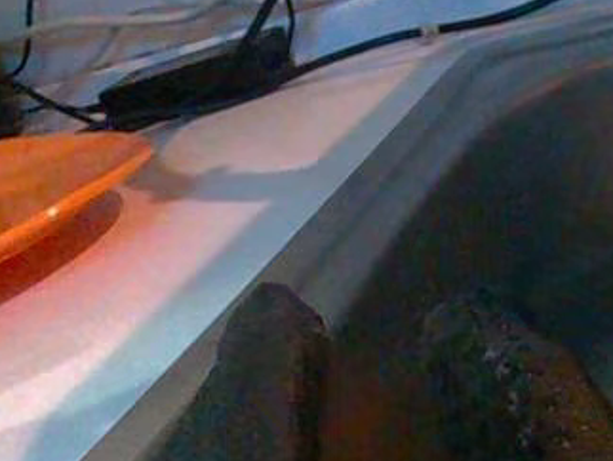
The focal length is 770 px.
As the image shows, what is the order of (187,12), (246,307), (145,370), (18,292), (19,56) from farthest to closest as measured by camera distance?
1. (19,56)
2. (187,12)
3. (18,292)
4. (145,370)
5. (246,307)

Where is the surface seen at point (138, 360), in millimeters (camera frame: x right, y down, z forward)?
(-51, 40, 228)

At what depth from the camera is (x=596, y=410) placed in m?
0.07

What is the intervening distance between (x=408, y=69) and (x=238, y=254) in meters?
0.20

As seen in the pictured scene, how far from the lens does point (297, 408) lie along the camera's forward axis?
7.1 cm

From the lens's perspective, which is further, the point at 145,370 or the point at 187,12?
the point at 187,12

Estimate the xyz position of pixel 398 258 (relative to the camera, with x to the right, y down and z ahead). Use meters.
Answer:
(0.031, 0.010, 0.253)

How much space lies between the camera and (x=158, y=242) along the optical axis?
12.57 inches

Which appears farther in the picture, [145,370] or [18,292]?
[18,292]

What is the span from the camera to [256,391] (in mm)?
72

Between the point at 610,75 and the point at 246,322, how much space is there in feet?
0.98

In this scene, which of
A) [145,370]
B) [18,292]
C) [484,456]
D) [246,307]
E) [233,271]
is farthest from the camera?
[18,292]

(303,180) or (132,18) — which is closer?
(303,180)

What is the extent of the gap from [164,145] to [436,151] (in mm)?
216

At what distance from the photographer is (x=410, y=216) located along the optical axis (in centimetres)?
26.9

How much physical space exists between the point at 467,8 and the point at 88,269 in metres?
0.28

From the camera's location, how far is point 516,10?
445 millimetres

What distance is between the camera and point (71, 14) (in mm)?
608

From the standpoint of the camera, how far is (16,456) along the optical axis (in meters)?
0.20

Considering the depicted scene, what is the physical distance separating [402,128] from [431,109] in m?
0.02

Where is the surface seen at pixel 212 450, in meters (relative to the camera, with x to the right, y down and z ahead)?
(-0.008, 0.019, 0.065)

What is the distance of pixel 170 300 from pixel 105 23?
385 millimetres

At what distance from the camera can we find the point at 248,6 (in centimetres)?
52.5
